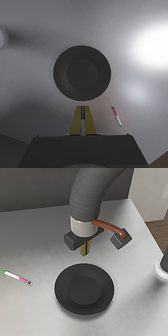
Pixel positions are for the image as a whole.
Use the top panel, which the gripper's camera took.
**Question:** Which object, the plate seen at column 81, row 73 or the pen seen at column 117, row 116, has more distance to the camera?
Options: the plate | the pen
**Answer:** the pen

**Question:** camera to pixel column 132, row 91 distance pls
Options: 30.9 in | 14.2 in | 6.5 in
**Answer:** 14.2 in

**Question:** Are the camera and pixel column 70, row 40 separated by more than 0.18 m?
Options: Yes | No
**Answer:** Yes

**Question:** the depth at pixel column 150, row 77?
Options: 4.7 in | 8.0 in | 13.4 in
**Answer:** 13.4 in

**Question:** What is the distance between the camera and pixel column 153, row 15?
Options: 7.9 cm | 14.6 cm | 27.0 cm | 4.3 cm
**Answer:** 27.0 cm

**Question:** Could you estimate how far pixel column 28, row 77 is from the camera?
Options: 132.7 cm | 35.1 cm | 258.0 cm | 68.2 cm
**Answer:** 35.1 cm

